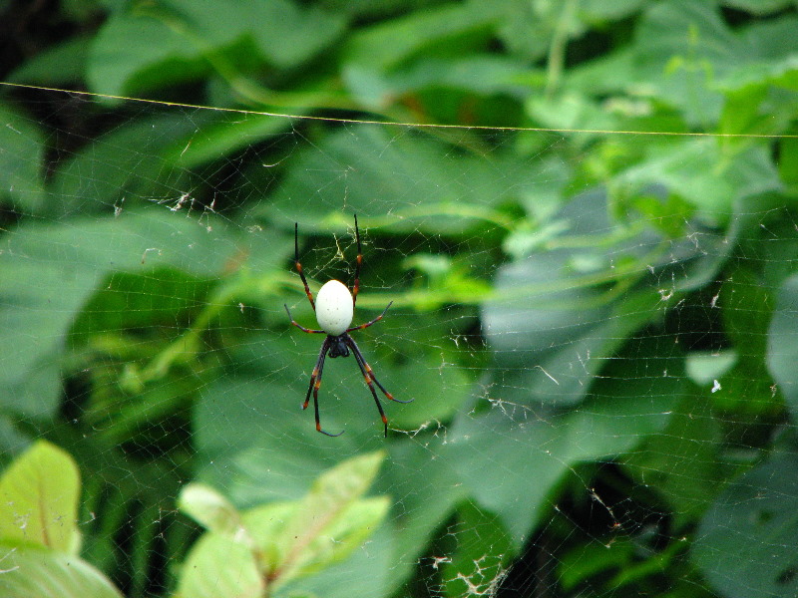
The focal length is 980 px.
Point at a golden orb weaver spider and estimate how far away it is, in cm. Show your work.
Location: (338, 330)
Edge pixels: (296, 222), (342, 432)
Size in pixels = √((342 - 296)² + (432 - 222)²) = 215 px
True size ≈ 9.0 cm
Distance = focal length · true size / size in pixels = 980 · 9.0 / 215 = 41.0 cm
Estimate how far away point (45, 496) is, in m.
0.381
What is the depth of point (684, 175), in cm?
42.1
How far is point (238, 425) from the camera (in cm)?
44.6
